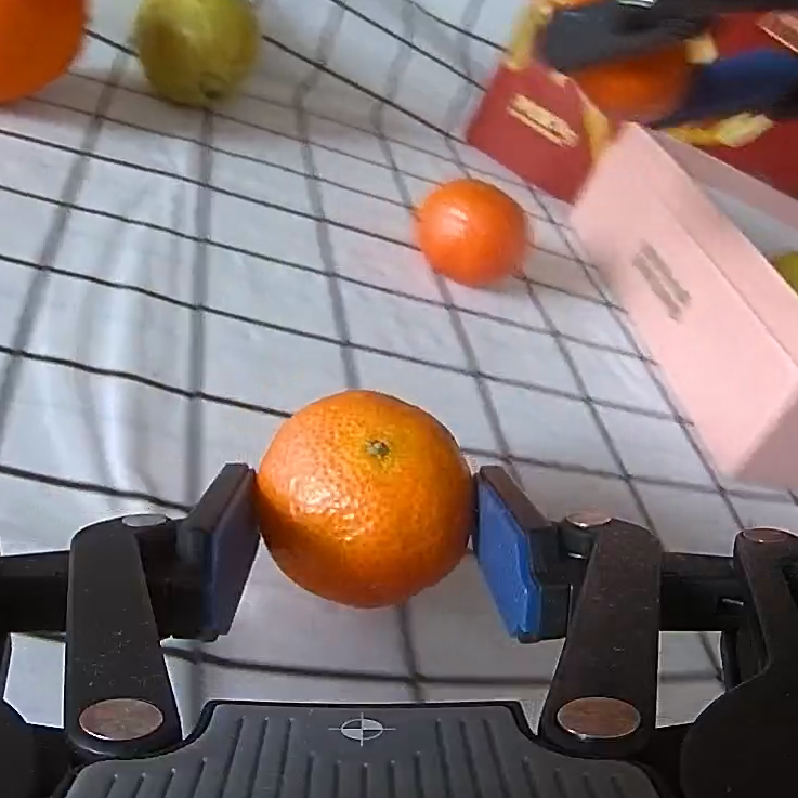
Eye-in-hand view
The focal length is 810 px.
Operator: To get to the small mandarin, what vertical direction in the photo does the pink box @ 769,354 need to move in?
Robot: up
Operator: To reach the small mandarin, which way would the pink box @ 769,354 need to slide across the image, right or left?
Robot: left
Operator: Given a maximum jaw aperture of 0.1 m, is the small mandarin too wide to be grasped between the jaws? Answer yes or no.
Robot: no
